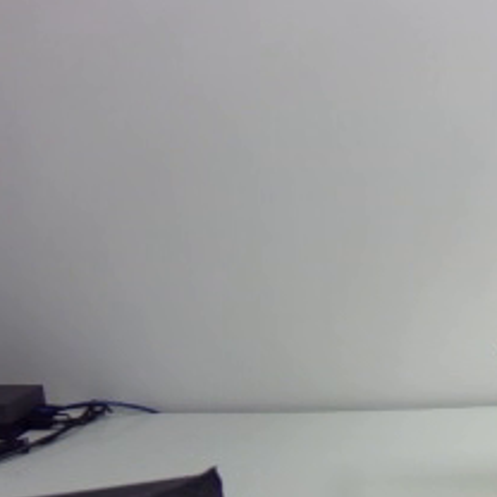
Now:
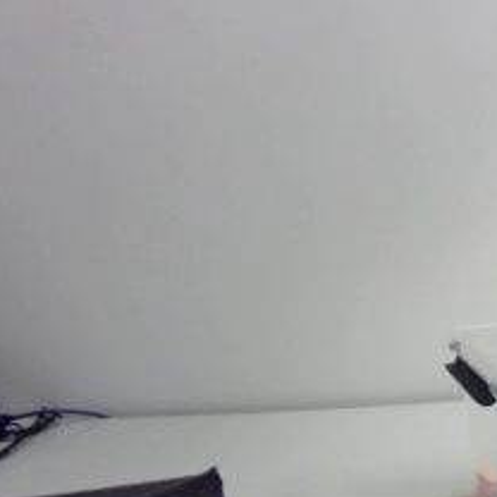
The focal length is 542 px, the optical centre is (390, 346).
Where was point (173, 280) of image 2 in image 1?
[230, 276]
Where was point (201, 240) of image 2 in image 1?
[260, 237]
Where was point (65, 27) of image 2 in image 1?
[129, 29]
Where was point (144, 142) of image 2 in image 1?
[206, 140]
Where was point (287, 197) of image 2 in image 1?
[346, 197]
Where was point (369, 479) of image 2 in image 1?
[423, 470]
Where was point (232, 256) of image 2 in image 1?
[291, 254]
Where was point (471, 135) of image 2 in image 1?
out of view
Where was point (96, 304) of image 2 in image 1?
[152, 298]
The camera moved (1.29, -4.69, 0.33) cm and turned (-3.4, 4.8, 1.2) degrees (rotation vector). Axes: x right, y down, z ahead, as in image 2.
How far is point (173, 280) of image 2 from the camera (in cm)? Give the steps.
Same point in image 1: (230, 276)
Lens distortion: too large to triangulate
Depth by eye ≈ 73.8 cm
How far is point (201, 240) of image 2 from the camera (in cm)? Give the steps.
Same point in image 1: (260, 237)
Lens distortion: too large to triangulate
Depth by eye ≈ 72.9 cm
